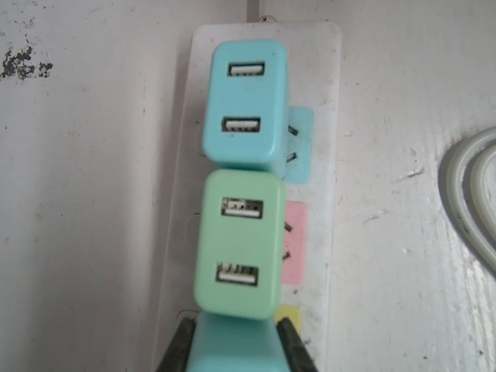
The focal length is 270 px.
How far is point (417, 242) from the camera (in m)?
0.139
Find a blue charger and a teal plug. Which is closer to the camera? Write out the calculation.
Blue charger: at (245, 104), depth: about 8.8 cm
Teal plug: at (237, 362), depth: about 6.6 cm
Depths: 6.6 < 8.8
Answer: teal plug
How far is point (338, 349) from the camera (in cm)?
13.9
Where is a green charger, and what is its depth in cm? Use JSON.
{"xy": [239, 243], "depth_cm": 8.2}
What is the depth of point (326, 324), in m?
0.116
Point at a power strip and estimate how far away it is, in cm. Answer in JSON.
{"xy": [323, 75], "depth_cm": 13.0}
